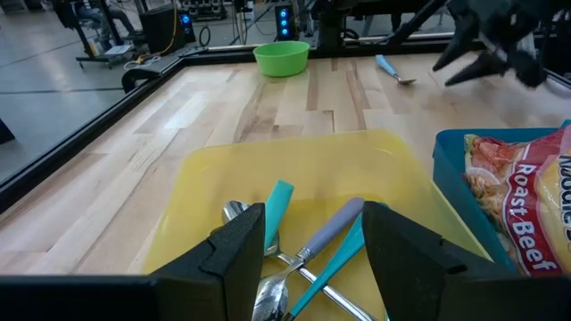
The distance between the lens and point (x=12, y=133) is 251.7 centimeters.
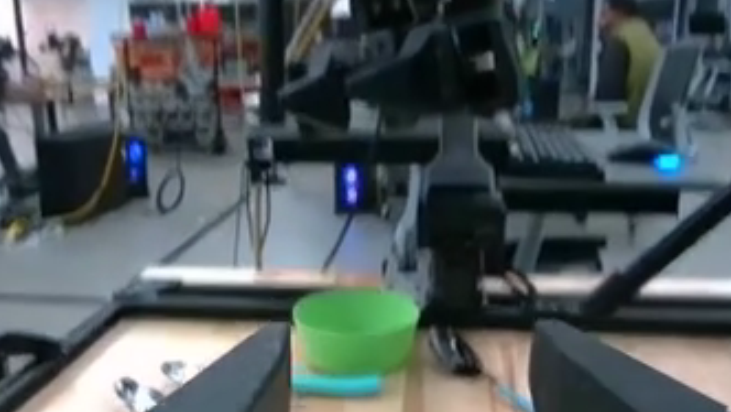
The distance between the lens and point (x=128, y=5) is 495.0 centimeters.
